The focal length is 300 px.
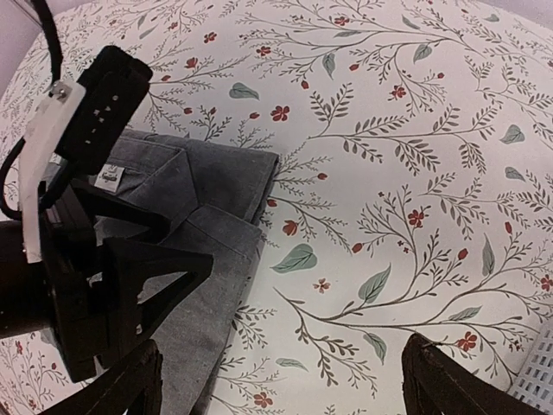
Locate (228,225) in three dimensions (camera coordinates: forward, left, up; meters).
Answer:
(0.214, 0.036, -0.014)

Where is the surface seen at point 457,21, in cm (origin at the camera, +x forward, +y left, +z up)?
(24.2, -20.1, 20.6)

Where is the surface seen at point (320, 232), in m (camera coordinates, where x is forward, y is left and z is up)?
(0.217, -0.032, -0.020)

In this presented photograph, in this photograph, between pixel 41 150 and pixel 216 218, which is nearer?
pixel 41 150

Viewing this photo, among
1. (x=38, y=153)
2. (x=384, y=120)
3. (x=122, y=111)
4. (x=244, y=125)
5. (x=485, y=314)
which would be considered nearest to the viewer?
(x=38, y=153)

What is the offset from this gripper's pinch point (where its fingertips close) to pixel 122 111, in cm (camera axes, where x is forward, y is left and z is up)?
(1.0, 6.4, 9.0)

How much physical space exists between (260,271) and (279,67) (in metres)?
0.187

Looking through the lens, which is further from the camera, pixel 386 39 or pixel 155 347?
pixel 386 39

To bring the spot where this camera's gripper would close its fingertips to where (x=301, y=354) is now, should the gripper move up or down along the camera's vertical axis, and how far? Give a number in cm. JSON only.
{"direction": "down", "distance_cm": 5.7}

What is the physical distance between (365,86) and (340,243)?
14.1 cm

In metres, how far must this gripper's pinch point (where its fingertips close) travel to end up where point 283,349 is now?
0.120

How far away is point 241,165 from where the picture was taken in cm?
22.9

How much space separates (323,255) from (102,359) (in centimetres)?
16.0

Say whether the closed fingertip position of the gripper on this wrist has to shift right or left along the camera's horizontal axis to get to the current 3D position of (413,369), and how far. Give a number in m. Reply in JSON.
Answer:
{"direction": "right", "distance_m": 0.045}

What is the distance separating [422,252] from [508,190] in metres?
0.098

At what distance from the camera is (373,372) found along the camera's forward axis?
18.4 centimetres

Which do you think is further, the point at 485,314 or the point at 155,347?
the point at 485,314

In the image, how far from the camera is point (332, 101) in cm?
24.2

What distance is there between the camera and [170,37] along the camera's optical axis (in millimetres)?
305

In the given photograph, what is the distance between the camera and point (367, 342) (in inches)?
7.52

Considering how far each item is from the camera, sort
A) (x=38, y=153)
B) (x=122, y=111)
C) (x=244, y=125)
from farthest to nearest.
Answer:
1. (x=244, y=125)
2. (x=122, y=111)
3. (x=38, y=153)

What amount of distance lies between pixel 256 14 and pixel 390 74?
0.169m

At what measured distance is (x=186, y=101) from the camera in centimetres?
27.1

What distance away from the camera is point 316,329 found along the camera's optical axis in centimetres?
20.0

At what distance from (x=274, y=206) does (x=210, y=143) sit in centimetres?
8.1

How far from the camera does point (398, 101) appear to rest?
23.1 centimetres

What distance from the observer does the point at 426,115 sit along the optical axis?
0.734ft
